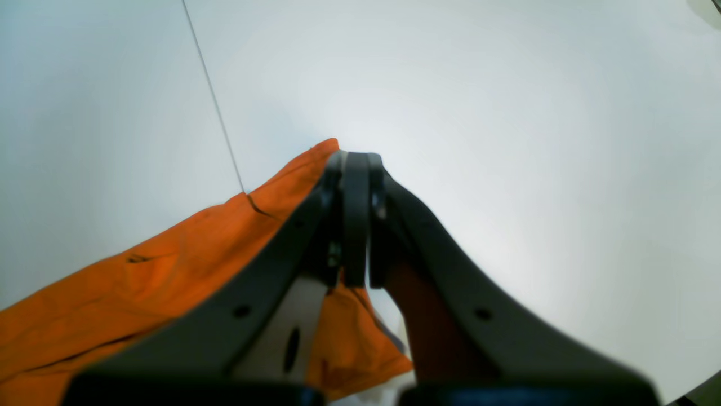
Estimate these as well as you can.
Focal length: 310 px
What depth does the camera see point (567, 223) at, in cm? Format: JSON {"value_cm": 20.3}
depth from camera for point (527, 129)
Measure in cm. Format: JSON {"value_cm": 21.3}
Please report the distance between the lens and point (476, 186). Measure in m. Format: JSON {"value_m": 0.214}
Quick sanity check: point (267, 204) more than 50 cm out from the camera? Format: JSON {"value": false}
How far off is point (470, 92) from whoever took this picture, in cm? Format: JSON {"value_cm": 22.2}
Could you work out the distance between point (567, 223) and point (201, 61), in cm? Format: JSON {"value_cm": 30.9}
